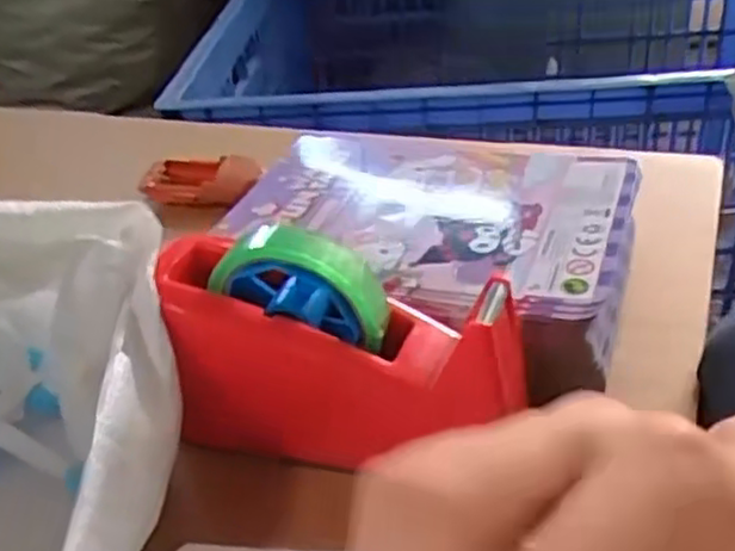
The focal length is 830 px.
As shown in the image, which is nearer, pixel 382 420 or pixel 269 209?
pixel 382 420

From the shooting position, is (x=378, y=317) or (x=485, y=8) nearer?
(x=378, y=317)

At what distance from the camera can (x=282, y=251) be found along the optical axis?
398mm

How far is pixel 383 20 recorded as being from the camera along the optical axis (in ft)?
4.729

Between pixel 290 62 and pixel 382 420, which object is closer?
pixel 382 420

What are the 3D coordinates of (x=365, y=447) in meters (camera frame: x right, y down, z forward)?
(-0.001, 0.087, 0.419)

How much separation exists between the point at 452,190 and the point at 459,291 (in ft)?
0.327

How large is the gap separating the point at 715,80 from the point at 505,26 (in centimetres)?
64.8

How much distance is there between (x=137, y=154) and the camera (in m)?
0.876

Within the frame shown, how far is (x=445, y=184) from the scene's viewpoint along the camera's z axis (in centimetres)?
54.6

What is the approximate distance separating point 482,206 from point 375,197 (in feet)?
0.236

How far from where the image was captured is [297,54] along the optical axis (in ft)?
4.919

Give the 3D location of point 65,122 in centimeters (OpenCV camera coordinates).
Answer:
(-31.8, -16.1, 87.9)

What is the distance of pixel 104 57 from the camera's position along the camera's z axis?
6.309ft

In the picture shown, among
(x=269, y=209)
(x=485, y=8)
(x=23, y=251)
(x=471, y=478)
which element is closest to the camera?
(x=471, y=478)

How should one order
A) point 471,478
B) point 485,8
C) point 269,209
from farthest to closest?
point 485,8 > point 269,209 > point 471,478

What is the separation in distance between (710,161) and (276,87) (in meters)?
0.779

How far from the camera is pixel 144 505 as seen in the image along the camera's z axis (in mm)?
367

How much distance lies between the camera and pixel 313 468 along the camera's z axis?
17.24 inches

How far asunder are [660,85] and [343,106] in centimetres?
32.8

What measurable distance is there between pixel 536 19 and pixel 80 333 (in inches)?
45.69

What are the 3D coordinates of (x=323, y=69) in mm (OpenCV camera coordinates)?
(-81, -382, 1548)

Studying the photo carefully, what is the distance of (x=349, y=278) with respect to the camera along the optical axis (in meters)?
0.400
